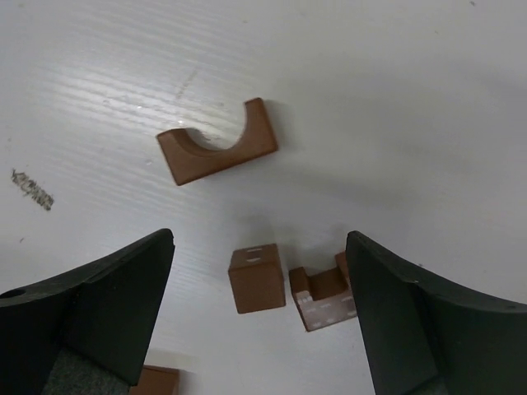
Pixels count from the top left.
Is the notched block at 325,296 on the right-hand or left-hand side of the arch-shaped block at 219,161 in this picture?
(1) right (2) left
1
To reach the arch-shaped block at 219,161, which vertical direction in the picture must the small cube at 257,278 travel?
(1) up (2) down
1
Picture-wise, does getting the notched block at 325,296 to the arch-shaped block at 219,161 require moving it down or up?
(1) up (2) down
1
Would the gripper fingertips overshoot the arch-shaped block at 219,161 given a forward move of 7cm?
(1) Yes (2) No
1
